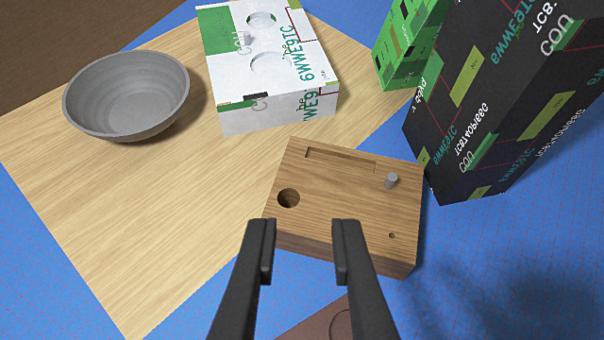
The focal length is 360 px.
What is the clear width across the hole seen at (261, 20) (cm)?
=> 2.9 cm.
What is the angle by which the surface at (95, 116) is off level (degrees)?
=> 44°.
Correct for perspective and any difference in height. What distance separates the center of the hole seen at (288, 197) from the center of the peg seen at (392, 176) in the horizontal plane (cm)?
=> 7.2 cm.
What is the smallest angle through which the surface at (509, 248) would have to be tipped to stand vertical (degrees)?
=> 90°.
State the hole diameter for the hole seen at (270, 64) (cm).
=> 3.7 cm.
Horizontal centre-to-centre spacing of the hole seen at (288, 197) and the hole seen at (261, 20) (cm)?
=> 19.9 cm.
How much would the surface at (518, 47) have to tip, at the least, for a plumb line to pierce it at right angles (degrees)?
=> 90°.
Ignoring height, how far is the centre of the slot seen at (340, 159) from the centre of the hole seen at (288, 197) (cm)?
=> 5.1 cm.
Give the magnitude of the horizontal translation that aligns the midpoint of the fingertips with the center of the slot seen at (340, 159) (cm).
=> 12.5 cm.
